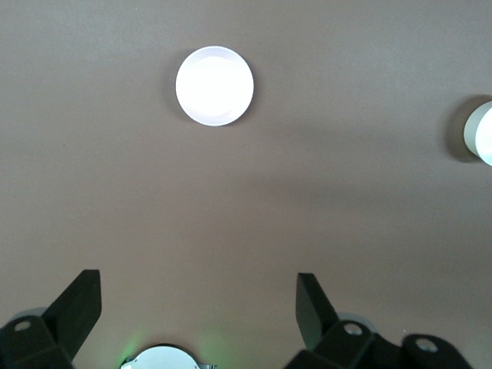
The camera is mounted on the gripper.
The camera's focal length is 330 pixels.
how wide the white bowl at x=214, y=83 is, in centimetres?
Looks like 12.3 cm.
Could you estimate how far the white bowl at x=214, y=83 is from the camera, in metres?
About 0.549 m from the camera.
